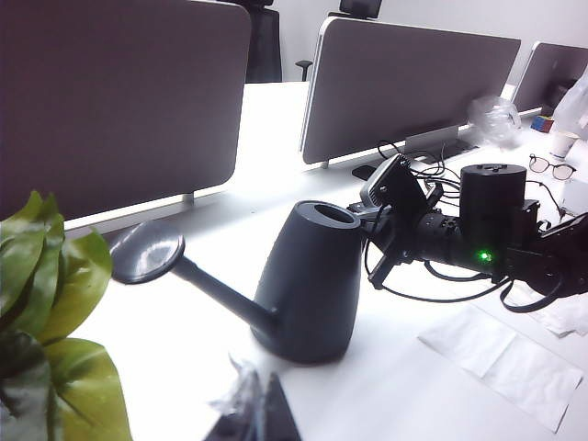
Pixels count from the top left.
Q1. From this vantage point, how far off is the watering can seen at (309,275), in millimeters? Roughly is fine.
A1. 465

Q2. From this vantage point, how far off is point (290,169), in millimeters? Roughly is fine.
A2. 1023

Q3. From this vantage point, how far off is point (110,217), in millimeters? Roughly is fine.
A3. 719

